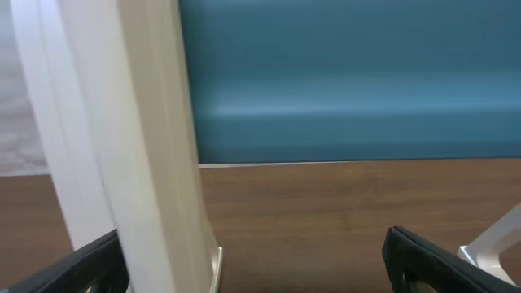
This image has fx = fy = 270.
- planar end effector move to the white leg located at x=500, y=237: 211 millimetres right / 106 millimetres down.
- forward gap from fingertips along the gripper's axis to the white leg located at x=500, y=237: 100 millimetres.
